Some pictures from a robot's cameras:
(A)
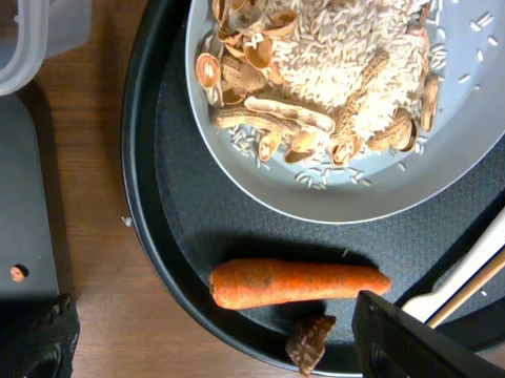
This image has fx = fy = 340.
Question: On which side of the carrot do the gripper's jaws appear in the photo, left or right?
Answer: Left.

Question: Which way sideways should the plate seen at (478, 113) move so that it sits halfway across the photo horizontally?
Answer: Left.

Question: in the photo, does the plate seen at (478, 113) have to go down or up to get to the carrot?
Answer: Down.

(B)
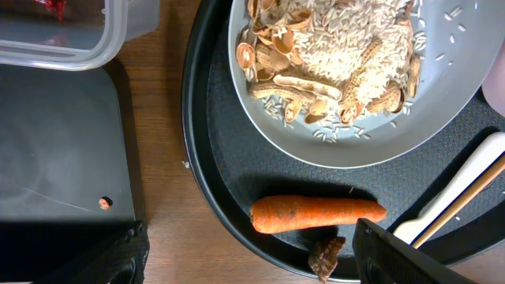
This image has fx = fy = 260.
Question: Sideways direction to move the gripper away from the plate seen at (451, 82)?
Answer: Left.

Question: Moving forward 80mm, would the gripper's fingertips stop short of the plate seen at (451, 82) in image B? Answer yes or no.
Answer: Yes.

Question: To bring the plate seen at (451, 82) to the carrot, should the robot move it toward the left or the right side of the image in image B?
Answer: Left.

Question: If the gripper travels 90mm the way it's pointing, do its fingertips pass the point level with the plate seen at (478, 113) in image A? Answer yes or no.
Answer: No.

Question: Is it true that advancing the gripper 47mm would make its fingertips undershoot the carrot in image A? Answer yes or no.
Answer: Yes.

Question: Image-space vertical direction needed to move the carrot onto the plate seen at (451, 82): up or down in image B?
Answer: Up.

